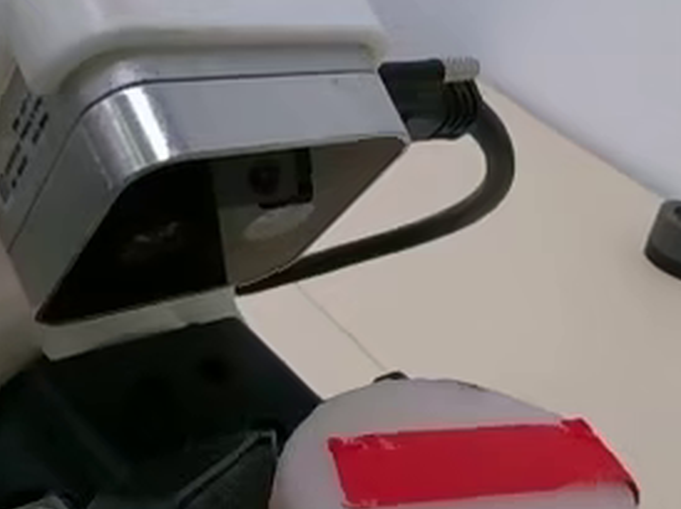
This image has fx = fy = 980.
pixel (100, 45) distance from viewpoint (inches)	4.2
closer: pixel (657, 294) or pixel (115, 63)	pixel (115, 63)
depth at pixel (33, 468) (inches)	5.6
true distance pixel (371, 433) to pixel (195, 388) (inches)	1.8
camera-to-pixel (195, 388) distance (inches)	5.9
